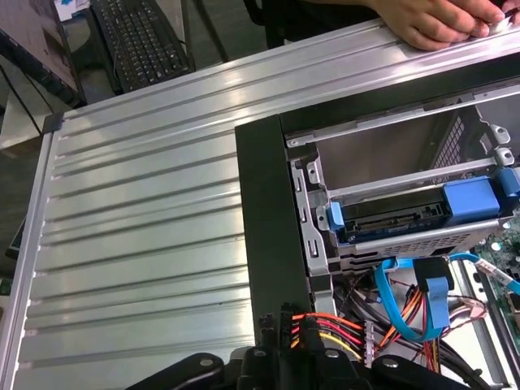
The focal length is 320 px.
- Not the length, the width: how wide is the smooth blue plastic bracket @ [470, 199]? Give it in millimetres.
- About 27 mm.
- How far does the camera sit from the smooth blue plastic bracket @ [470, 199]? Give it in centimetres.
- About 19.8 cm.
